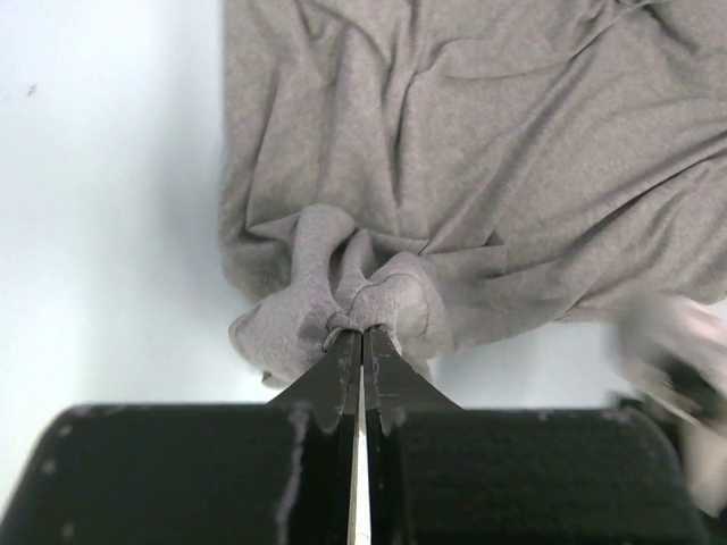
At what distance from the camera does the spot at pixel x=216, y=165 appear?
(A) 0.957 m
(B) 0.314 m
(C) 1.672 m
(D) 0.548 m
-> (B)
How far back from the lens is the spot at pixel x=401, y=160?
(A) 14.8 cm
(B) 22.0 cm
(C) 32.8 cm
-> (C)
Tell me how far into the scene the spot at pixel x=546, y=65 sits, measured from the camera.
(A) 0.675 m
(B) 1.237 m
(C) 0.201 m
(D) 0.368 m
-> (D)
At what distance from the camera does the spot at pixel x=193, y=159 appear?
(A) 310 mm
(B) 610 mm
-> (A)
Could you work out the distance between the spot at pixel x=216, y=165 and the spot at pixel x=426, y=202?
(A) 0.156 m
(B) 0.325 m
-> (A)
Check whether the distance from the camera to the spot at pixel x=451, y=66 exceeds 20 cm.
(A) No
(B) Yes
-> (B)
